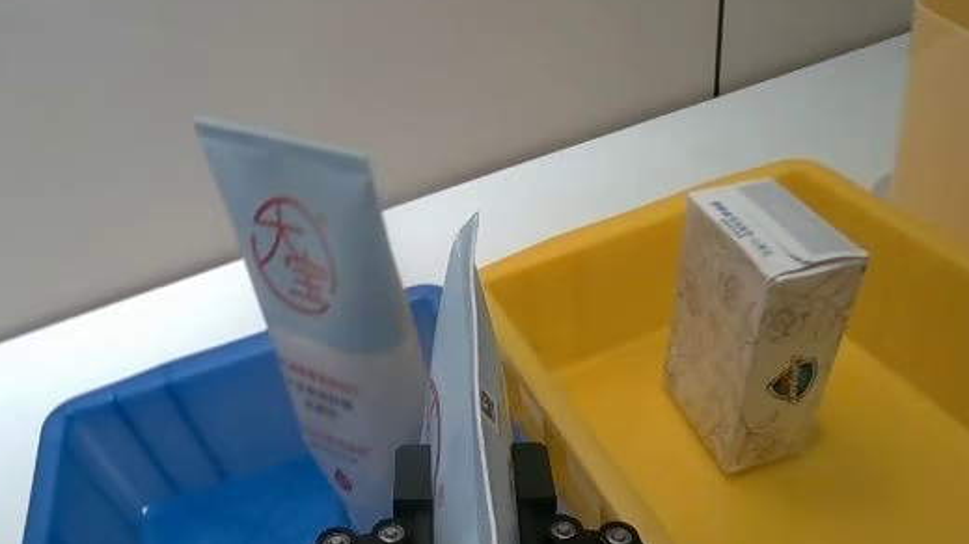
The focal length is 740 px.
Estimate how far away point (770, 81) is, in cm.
57.8
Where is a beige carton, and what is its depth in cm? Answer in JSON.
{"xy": [768, 272], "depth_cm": 22.3}
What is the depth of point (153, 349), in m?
0.435
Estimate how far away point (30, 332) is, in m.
0.487
